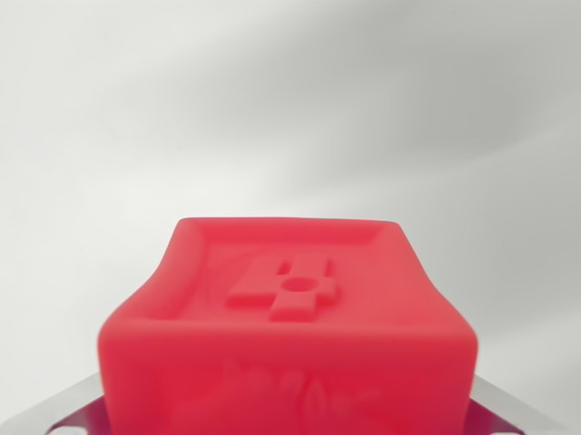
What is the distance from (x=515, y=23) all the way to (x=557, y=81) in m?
0.038

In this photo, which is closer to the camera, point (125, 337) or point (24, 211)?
point (125, 337)

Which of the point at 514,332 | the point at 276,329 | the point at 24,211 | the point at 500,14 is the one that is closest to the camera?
the point at 276,329

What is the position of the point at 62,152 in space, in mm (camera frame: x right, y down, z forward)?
(-126, -36, 248)

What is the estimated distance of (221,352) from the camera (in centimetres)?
6.7

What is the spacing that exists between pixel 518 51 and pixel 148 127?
0.636 feet

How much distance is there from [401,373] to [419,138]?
19.5 centimetres

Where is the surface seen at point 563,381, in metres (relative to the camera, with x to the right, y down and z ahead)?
(0.166, 0.101, 0.288)

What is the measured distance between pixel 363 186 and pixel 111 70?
144 millimetres

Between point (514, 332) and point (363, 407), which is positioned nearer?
point (363, 407)

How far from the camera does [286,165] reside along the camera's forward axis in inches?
9.81

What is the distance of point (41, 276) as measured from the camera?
26.9 cm

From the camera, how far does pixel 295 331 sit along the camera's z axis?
0.068m

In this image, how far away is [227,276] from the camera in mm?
87

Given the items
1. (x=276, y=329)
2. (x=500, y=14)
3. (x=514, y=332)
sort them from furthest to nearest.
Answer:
(x=514, y=332) > (x=500, y=14) > (x=276, y=329)

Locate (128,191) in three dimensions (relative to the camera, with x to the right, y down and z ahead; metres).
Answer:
(-0.093, -0.015, 0.254)

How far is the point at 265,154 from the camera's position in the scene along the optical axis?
248 millimetres

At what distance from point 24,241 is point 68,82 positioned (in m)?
0.095

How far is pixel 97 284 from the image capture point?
0.885ft

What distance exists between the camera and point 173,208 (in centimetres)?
25.7

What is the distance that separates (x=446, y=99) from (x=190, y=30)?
0.442 ft

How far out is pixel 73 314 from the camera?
0.275 meters

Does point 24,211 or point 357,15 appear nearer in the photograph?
point 357,15
